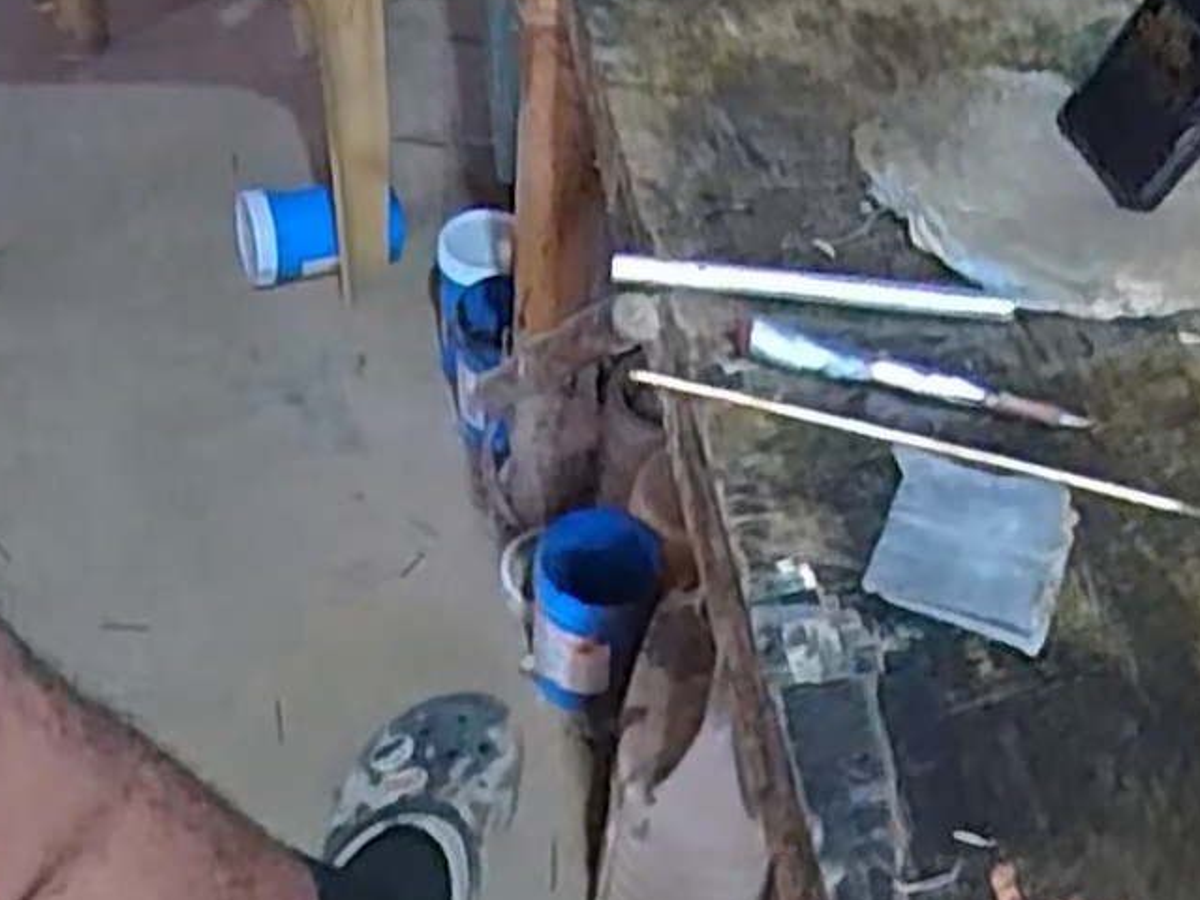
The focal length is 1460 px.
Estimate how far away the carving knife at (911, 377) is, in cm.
56.4
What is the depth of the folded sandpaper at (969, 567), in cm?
50.4
